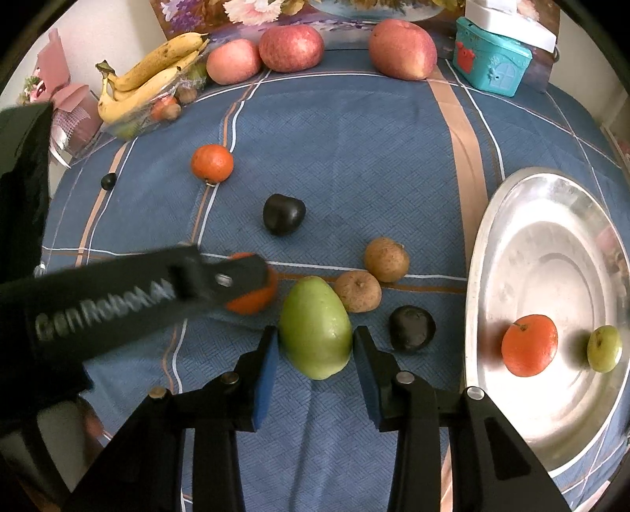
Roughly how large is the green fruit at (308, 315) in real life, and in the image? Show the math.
Real size: about 4.8 cm
Edge pixels: (294, 284), (334, 373)
Size in pixels = sqrt((334 - 294)^2 + (373 - 284)^2) = 98 px
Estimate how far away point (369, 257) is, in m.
0.134
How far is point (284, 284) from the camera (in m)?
0.154
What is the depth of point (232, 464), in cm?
4.3
